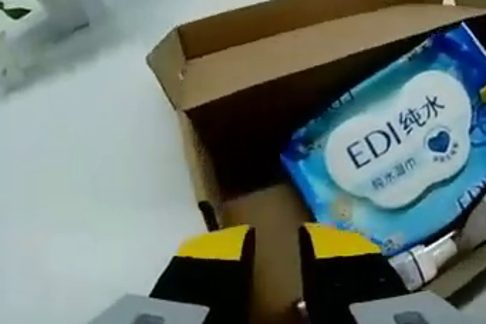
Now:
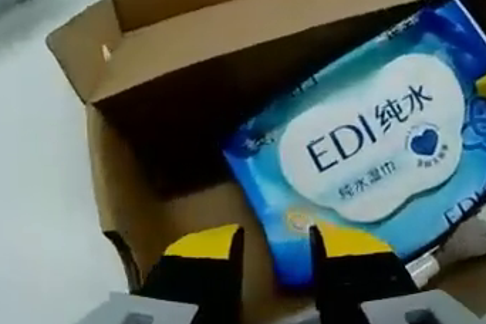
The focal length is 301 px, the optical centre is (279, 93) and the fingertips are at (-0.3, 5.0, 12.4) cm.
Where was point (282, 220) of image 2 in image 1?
[328, 208]
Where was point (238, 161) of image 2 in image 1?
[292, 163]
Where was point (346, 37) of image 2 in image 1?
[376, 60]
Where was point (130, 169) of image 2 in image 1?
[209, 167]
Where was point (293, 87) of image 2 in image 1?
[334, 101]
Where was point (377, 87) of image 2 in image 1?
[401, 99]
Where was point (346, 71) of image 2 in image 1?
[376, 87]
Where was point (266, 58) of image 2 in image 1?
[314, 79]
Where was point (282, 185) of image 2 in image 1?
[327, 181]
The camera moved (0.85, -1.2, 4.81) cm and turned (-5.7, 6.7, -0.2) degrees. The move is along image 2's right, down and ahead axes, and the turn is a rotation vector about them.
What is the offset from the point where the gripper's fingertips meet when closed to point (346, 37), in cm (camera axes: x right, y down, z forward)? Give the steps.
Same point in image 1: (376, 60)
Lens distortion: small
Corrected for the turn = (376, 60) rotated by (5.7, -6.7, 0.2) degrees = (340, 31)
Shift in x = 340 − 346 = -6 px, too small to triangulate
Depth by eye ≈ 16.3 cm
Right of the camera = (x − centre x) × depth ÷ focal length = (346 − 279) × 16.3 ÷ 301 = 3.6 cm
Down from the camera = (y − centre y) × depth ÷ focal length = (37 − 93) × 16.3 ÷ 301 = -3.0 cm
From the fingertips = (right, down, depth) − fingertips = (3.6, -3.0, 16.3) − (-0.3, 5.0, 12.4) = (3.9, -8.0, 3.9) cm
Would the fingertips close on that exact spot? no
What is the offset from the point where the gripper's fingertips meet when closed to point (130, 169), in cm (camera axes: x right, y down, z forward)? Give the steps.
Same point in image 1: (209, 167)
Lens distortion: too large to triangulate
Depth by eye ≈ 13.5 cm
Right of the camera ≈ -7.5 cm
Down from the camera ≈ 3.8 cm
From the fingertips = (right, down, depth) − fingertips = (-7.5, 3.8, 13.5) − (-0.3, 5.0, 12.4) = (-7.2, -1.2, 1.1) cm
Would the fingertips close on that exact spot? no
